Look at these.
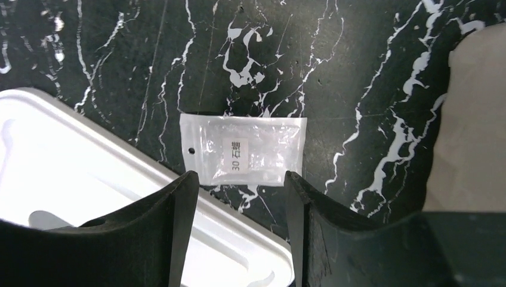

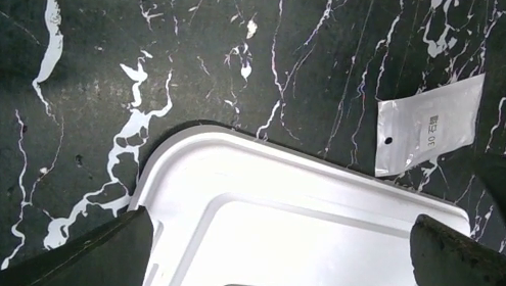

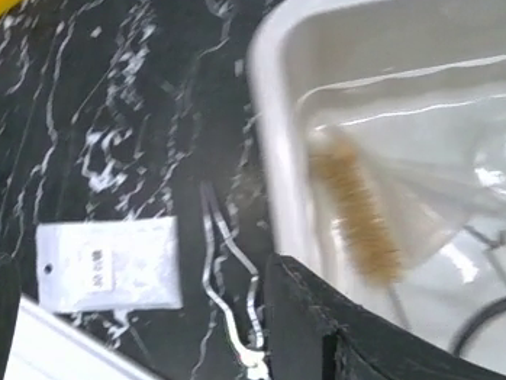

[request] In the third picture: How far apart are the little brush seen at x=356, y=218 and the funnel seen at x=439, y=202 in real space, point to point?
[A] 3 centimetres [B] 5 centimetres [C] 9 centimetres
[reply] [B]
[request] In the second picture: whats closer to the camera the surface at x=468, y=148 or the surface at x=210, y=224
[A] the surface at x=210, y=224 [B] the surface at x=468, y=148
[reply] [A]
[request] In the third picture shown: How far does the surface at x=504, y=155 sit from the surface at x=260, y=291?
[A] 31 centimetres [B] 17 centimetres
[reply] [B]
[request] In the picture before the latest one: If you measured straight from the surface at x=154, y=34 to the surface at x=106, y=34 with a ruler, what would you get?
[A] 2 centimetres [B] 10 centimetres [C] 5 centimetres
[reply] [A]
